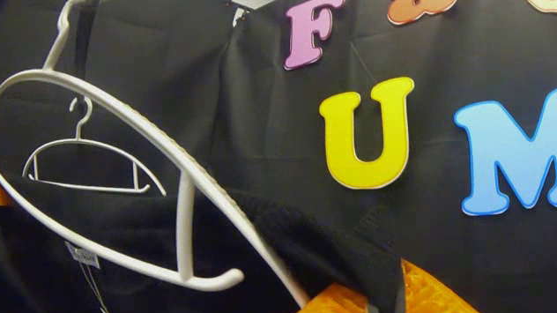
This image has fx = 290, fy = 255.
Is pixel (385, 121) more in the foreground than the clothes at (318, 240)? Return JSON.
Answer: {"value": false}
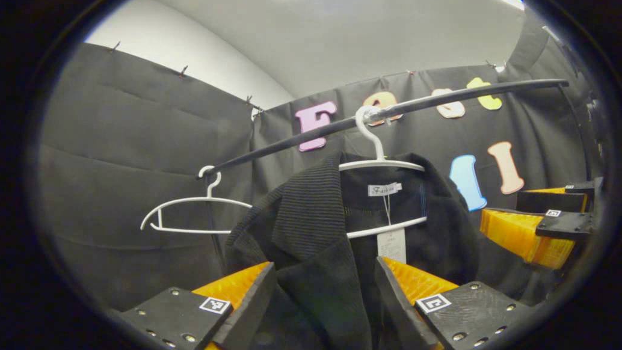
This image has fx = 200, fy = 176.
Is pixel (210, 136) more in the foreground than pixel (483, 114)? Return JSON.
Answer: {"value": false}
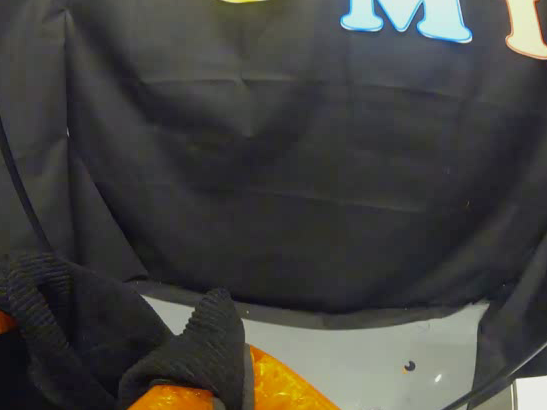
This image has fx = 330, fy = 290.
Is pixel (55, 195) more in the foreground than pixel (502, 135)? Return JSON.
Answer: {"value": false}
